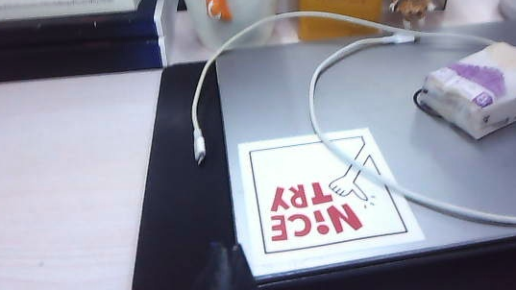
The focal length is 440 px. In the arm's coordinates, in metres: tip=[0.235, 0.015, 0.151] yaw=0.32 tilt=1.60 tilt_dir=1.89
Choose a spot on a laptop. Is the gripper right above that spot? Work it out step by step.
Laptop: at (459, 169)
Going straight down, the gripper lands: below the picture
Error right in the picture ≈ 0.116 m
Error up in the picture ≈ 0.144 m
Picture right, in the arm's axes = (cos(yaw), sin(yaw)) = (cos(0.32), sin(0.32)) = (0.949, 0.315)
Picture up, in the arm's axes = (-sin(yaw), cos(yaw)) = (-0.315, 0.949)
Move = error right * picture right + error up * picture up = 0.116 * (0.949, 0.315) + 0.144 * (-0.315, 0.949) = (0.065, 0.173) m
Target = tip + move = (0.235, 0.015) + (0.065, 0.173) = (0.300, 0.188) m
Distance to move = sqrt(0.065^2 + 0.173^2) = 0.185 m
Lined up (within 0.02 m)? 0.185 >= 0.02, so no
